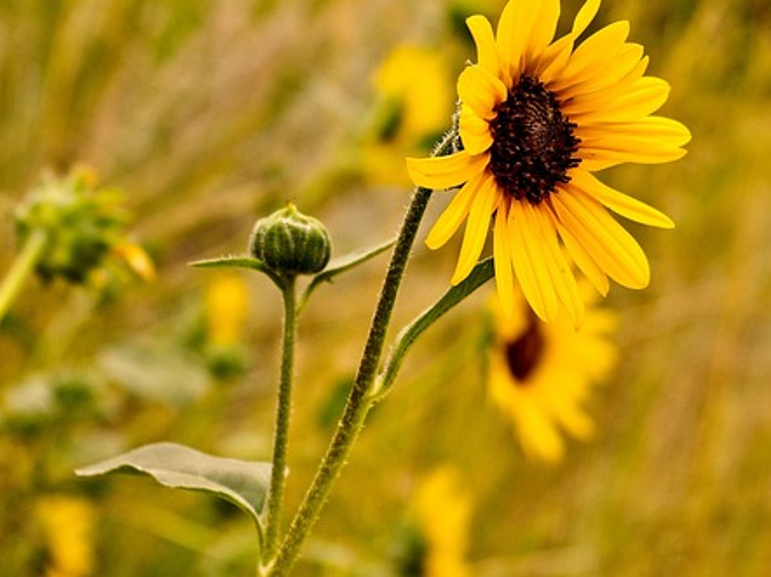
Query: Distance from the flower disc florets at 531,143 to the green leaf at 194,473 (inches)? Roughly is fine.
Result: A string stretched from the green leaf at 194,473 to the flower disc florets at 531,143 would measure 4 inches.
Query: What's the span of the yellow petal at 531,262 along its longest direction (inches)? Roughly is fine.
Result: Based on the photo, the length of the yellow petal at 531,262 is estimated at 1 inch.
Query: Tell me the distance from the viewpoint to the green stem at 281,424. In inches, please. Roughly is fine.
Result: In this image, the depth of the green stem at 281,424 is roughly 17 inches.
